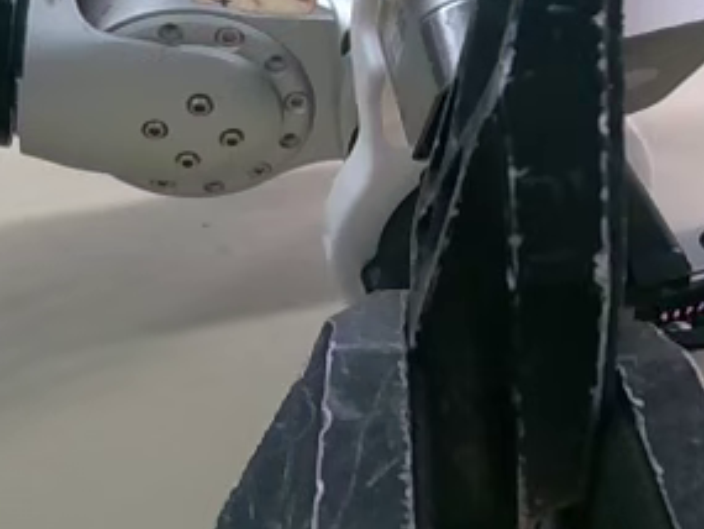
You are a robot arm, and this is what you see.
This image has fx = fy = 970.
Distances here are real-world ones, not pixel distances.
Measure how far the spot at pixel x=87, y=21 and the spot at pixel x=369, y=248 are from each other. A rough figure will do.
About 8 cm.
Give me the depth of the spot at pixel x=559, y=124. A rough figure will do.
About 6 cm.
Estimate the distance between the camera and the spot at pixel x=460, y=362. A rough figure will do.
About 7 cm.
